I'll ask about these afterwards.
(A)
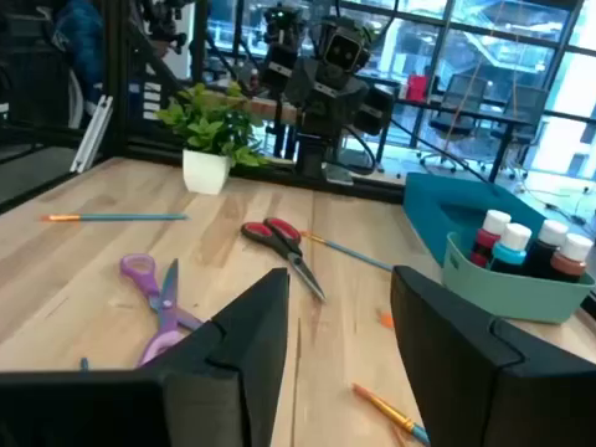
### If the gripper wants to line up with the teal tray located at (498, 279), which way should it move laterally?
right

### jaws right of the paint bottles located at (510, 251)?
No.

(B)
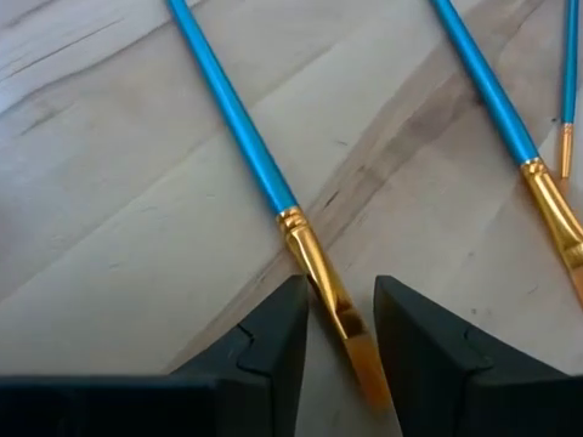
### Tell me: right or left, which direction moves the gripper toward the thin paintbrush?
right

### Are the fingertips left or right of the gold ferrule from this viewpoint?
left

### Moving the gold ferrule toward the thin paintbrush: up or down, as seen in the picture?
up

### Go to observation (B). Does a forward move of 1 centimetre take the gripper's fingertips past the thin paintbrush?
No.

